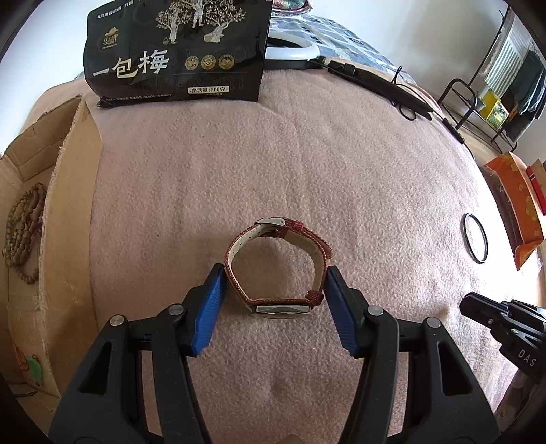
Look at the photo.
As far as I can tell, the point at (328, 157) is 185 millimetres from the camera.
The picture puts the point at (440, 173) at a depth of 214 millimetres.
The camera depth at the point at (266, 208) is 151 millimetres.
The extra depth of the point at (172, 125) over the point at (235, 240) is 63 millimetres.
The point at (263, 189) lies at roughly 158 millimetres from the camera.
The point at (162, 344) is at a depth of 54 millimetres.
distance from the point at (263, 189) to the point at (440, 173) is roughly 243 millimetres
